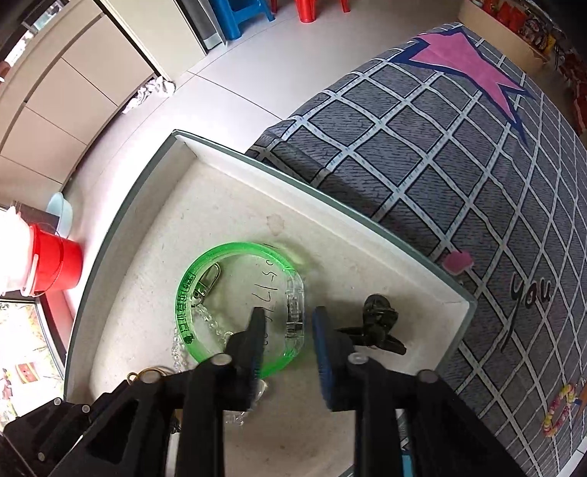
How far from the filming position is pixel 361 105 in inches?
6.11

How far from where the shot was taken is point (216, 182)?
15.3 cm

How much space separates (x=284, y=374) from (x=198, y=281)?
2.92 inches

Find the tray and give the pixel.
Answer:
(332, 231)

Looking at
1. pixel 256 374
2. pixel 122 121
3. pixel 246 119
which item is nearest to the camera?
pixel 256 374

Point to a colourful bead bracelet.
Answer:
[559,412]

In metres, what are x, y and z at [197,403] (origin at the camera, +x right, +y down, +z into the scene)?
(-0.027, 0.047, 0.051)

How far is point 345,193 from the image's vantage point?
0.463ft

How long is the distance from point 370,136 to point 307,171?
5.4 cm

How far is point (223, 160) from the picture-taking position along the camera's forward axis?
13.4 cm

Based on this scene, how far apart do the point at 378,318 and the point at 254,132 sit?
2.809 ft

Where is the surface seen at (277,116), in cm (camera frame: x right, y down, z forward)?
(-5.7, -46.7, 82.2)

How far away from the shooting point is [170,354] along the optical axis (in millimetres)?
131

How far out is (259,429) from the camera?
0.367ft

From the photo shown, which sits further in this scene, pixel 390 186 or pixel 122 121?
pixel 122 121

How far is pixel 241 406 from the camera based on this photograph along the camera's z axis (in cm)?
6.3

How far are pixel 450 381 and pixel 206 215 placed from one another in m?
0.197

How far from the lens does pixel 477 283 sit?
4.67 inches

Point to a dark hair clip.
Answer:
(378, 324)

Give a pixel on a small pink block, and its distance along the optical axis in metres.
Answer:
[457,261], 0.124 metres

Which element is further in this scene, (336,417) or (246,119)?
(246,119)

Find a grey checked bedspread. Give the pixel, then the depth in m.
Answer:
(448, 147), 0.140 m
